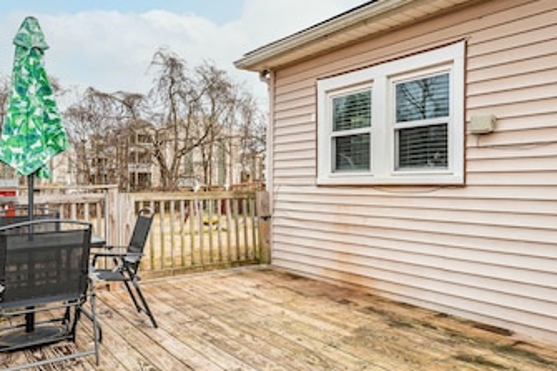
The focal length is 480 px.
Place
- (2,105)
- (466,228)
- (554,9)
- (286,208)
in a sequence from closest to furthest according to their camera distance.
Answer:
(554,9) < (466,228) < (286,208) < (2,105)

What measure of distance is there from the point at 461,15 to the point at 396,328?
9.15 ft

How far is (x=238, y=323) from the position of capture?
13.6ft

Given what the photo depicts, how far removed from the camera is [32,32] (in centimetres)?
410

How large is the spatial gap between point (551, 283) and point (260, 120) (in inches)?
441

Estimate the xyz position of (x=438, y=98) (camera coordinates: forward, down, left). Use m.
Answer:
(4.37, -0.83, -1.54)

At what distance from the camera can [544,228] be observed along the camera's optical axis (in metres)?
3.42

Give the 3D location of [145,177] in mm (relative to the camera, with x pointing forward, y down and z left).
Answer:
(13276, -224, 3415)

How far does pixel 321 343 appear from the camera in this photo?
3558 mm

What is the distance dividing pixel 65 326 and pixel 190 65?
9420 millimetres

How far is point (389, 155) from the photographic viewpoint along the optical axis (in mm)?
4881

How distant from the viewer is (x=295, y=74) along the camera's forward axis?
20.9 ft

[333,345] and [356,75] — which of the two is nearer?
[333,345]

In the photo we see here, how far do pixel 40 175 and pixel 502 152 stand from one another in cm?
394

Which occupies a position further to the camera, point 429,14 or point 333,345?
point 429,14

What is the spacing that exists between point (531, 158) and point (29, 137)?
13.1ft

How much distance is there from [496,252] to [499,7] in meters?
2.04

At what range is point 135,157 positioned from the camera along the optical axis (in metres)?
13.0

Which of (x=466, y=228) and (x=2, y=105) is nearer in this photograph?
(x=466, y=228)

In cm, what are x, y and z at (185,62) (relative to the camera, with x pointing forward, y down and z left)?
(1237, -308, 223)

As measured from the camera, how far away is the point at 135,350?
11.9ft

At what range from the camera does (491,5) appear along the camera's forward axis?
380 centimetres

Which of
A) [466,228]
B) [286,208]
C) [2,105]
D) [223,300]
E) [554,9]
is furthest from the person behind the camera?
[2,105]
